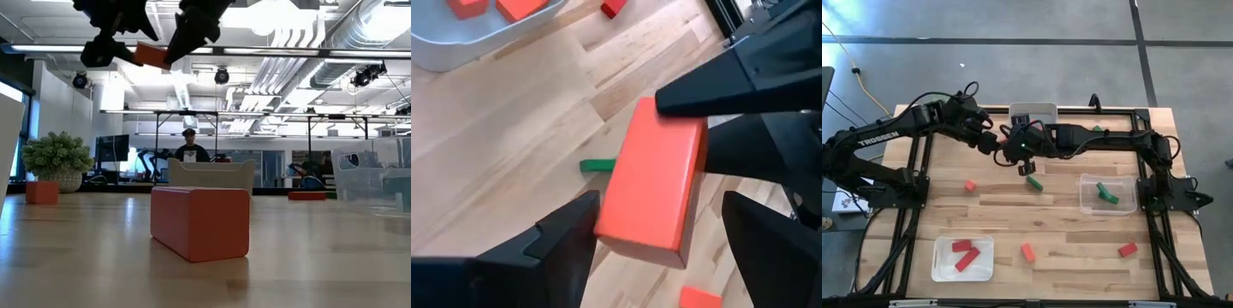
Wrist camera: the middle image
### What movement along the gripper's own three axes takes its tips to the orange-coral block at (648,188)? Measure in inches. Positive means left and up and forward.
0.3, 0.4, -0.3

